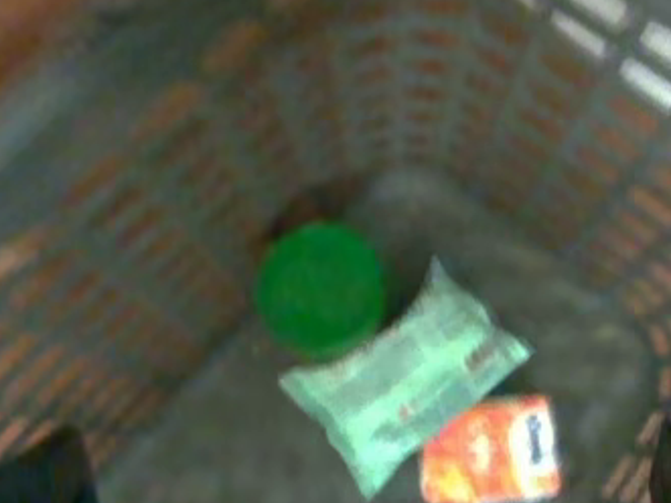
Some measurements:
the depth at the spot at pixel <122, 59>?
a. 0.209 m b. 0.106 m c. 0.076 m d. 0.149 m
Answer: a. 0.209 m
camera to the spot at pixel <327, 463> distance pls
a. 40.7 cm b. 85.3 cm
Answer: a. 40.7 cm
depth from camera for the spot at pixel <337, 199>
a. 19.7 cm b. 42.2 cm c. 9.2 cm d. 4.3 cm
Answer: b. 42.2 cm
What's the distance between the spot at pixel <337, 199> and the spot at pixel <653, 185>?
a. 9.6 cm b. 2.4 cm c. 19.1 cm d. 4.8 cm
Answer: c. 19.1 cm
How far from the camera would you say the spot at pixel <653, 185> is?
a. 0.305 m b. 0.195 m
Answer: a. 0.305 m
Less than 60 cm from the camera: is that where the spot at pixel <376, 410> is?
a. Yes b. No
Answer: a. Yes
